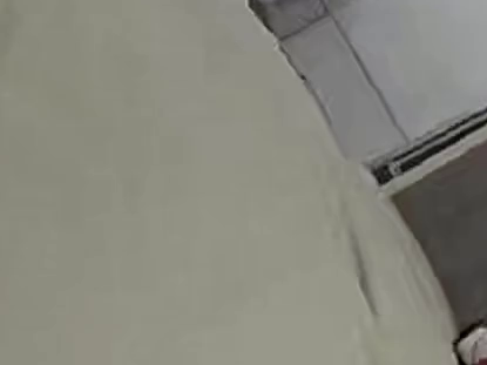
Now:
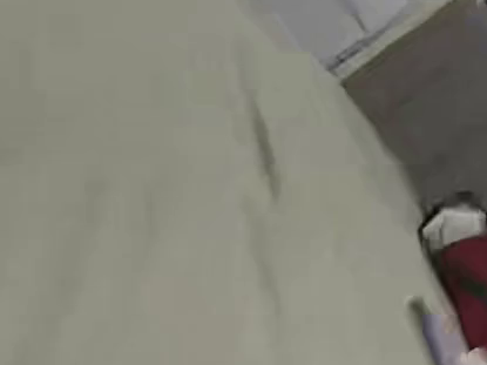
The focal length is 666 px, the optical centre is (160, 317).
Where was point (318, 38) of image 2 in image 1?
[363, 144]
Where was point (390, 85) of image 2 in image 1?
[433, 204]
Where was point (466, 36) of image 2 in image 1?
out of view
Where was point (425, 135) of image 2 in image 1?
[464, 258]
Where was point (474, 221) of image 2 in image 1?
out of view
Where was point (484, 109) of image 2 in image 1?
out of view
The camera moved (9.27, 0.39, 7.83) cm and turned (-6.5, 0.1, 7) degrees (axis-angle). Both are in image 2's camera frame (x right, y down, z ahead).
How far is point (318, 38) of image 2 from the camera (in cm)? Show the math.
Same point in image 1: (363, 144)
Lens distortion: too large to triangulate
Depth ~ 277.7 cm
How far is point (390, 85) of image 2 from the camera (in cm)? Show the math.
Same point in image 1: (433, 204)
Lens distortion: too large to triangulate
Depth ~ 122.4 cm
